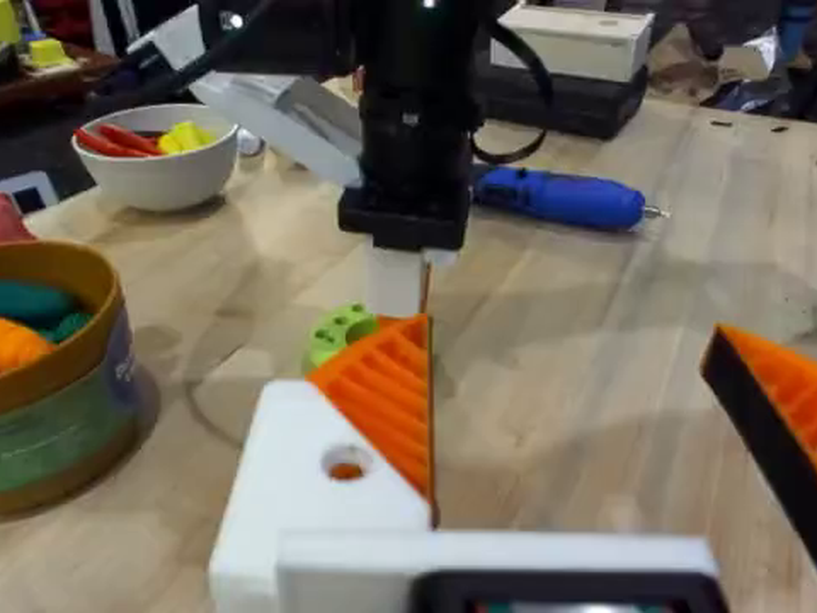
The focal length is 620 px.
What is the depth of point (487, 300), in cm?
49.5
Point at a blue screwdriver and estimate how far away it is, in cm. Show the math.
Position in the image: (594, 203)
Edge pixels: (566, 224), (574, 175)
Size in the image = sqrt((574 - 566)**2 + (224 - 175)**2) = 50 px
Actual size ~ 4.5 cm
Distance = focal length * actual size / size in the image = 620 * 4.5 / 50 = 55.8 cm
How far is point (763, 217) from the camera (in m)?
0.611
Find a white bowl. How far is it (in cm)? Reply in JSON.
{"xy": [167, 181], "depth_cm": 56.2}
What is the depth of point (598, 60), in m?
0.767
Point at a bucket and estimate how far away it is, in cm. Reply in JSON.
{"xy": [2, 441], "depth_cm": 29.3}
